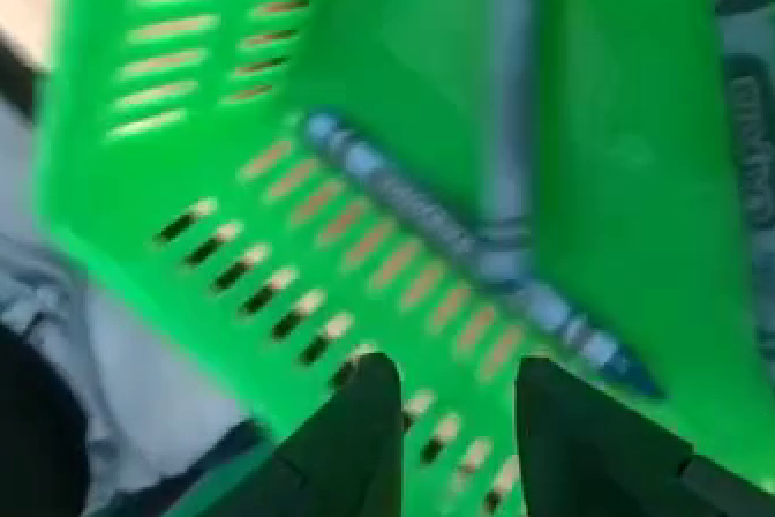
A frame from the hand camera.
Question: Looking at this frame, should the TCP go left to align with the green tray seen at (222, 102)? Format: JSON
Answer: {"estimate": true}

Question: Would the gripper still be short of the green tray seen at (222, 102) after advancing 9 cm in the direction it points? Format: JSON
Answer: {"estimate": false}

